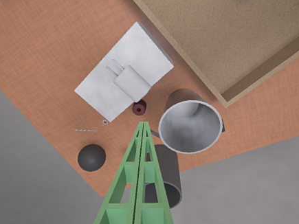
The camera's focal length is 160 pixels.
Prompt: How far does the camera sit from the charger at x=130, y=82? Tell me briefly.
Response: 8.3 inches from the camera.

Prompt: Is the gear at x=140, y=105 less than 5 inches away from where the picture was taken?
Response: nope

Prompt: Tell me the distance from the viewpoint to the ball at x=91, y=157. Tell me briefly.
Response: The camera is 12.7 inches from the ball at x=91, y=157.

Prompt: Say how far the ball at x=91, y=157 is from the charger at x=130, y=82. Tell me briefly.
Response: About 7.5 inches apart.

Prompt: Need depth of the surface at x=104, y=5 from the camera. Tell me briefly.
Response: Estimated at 9.8 inches.

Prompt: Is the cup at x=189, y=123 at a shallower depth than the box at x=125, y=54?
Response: nope

